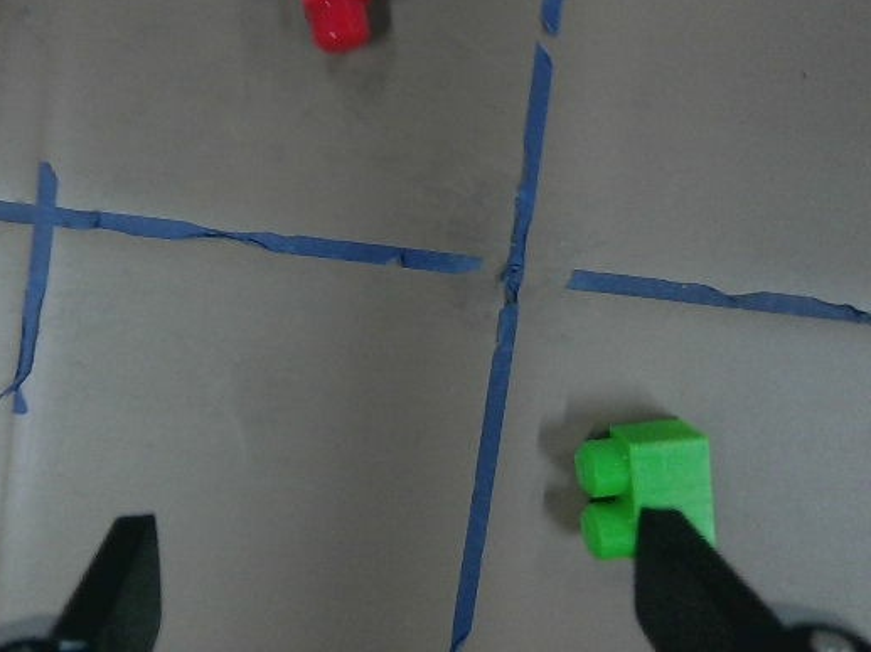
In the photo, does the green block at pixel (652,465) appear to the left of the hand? nope
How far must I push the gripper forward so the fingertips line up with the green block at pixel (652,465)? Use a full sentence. The fingertips would draw level with the green block at pixel (652,465) after a forward move of 7.9 in.
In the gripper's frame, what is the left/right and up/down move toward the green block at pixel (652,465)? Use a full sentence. The in-plane displacement from the gripper axis to the green block at pixel (652,465) amounts to 5.4 in to the right and 2.6 in down.
